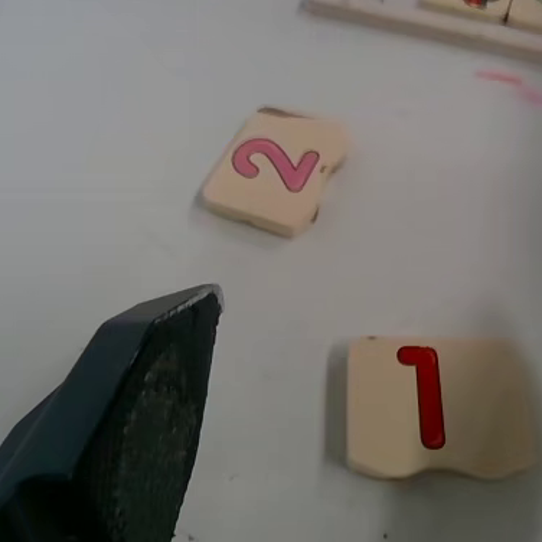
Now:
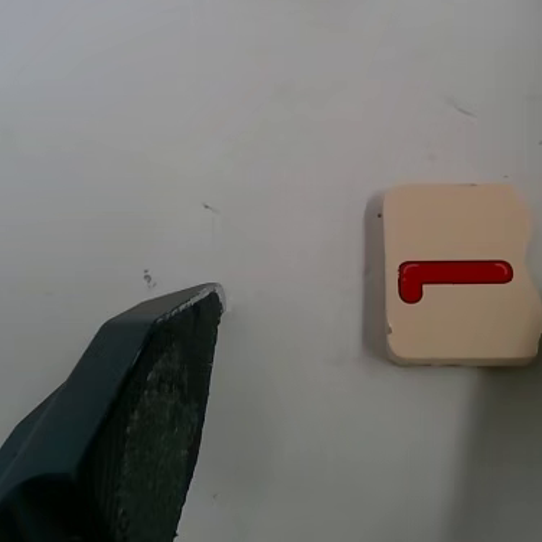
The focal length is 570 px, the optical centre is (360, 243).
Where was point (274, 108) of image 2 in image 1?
[258, 404]
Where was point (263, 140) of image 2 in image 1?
[247, 447]
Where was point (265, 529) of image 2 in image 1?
out of view
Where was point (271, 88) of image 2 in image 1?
[254, 377]
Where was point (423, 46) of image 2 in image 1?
[412, 314]
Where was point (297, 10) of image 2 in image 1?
[278, 276]
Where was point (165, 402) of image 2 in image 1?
on the gripper
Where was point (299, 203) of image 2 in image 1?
[290, 530]
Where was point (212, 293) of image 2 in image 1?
on the gripper
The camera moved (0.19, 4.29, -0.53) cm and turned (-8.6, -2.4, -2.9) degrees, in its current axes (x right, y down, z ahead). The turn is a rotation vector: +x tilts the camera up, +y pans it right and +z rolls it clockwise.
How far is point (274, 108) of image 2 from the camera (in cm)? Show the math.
Match in image 1: (258, 404)
Lens distortion: small
Without the rotation = (258, 404) rotated by (8.6, 2.4, 2.9) degrees = (280, 309)
Disparity in y = 309 - 108 = 201 px
Pixels from centre = 309 - 243 = 66 px
Depth = (focal length × move down - pixels from centre × move ahead) / disparity = (570 × 4.29 - 66 × (-0.53)) / 201 = (2445.3 - (-34.98)) / 201 = 2480.28 / 201 = 12.3 cm
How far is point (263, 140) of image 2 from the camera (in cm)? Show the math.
Match in image 1: (247, 447)
Lens distortion: small
Without the rotation = (247, 447) rotated by (8.6, 2.4, 2.9) degrees = (268, 349)
Disparity in y = 349 - 140 = 209 px
Pixels from centre = 349 - 243 = 106 px
Depth = (focal length × move down - pixels from centre × move ahead) / disparity = (570 × 4.29 - 106 × (-0.53)) / 209 = (2445.3 - (-56.18)) / 209 = 2501.48 / 209 = 12.0 cm
